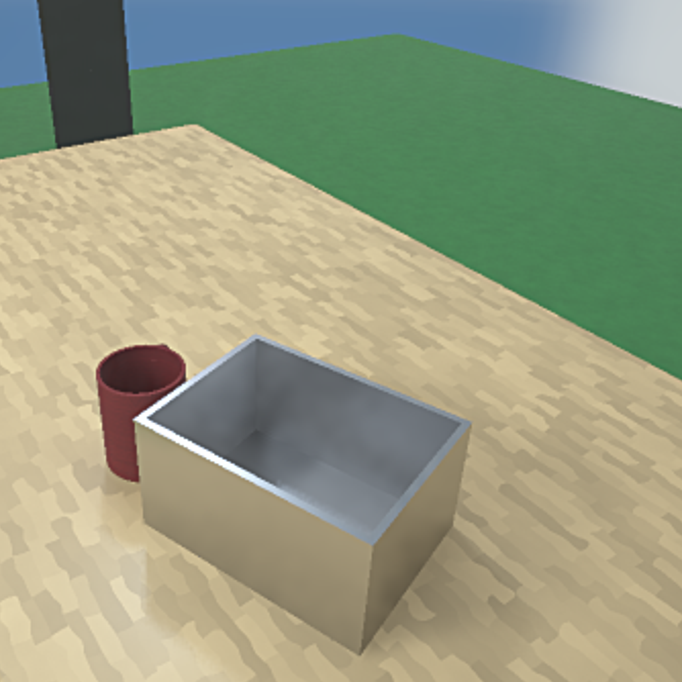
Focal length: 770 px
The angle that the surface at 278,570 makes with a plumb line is 0 degrees.
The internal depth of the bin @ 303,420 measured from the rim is 0.097 meters.
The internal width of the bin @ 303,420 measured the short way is 0.131 meters.
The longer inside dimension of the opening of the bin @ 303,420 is 0.182 meters.
